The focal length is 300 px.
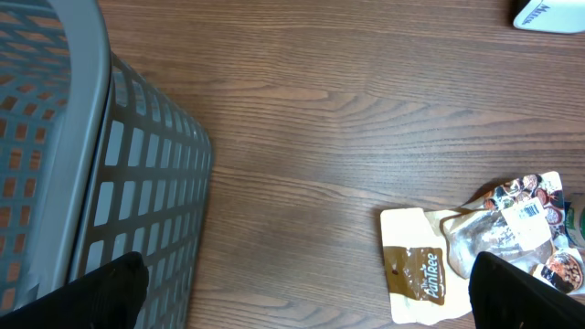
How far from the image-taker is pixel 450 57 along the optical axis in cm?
38.7

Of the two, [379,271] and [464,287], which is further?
[379,271]

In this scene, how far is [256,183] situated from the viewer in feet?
1.336

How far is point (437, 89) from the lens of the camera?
38.6cm

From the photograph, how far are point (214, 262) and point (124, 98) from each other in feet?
0.948

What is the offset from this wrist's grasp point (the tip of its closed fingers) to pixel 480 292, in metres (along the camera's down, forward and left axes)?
(0.001, -0.015, -0.052)

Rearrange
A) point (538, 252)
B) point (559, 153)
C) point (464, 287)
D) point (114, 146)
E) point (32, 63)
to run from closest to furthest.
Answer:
point (464, 287), point (114, 146), point (32, 63), point (538, 252), point (559, 153)

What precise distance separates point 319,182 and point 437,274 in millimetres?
176

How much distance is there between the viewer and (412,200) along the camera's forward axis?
15.07 inches

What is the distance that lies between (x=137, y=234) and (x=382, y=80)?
33.6 cm

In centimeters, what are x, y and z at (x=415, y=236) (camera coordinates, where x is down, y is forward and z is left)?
(8.1, 33.8, -13.9)

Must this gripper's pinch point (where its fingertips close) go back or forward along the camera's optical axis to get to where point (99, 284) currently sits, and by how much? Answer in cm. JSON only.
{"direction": "back", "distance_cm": 2.1}

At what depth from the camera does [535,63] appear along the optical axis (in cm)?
37.5

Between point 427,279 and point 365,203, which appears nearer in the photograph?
point 427,279

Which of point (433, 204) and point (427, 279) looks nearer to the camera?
point (427, 279)

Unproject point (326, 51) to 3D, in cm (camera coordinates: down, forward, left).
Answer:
(-15.6, 40.5, -4.5)

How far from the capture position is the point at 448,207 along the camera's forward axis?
37.7 cm

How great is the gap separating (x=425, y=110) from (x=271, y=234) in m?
0.262

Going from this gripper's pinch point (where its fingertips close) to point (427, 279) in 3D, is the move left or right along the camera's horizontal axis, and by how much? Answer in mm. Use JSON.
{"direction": "right", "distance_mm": 156}

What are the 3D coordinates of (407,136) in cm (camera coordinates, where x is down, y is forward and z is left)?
(-3.8, 38.7, -14.8)

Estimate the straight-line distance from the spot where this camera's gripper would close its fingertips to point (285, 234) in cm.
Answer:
31.0

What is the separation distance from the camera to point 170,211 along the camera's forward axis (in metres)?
0.271

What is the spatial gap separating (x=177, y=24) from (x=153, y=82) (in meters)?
0.093

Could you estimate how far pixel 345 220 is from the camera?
0.391 metres

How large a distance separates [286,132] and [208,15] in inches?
8.10

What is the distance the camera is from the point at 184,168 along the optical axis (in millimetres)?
291

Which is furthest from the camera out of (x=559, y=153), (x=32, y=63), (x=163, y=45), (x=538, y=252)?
(x=163, y=45)
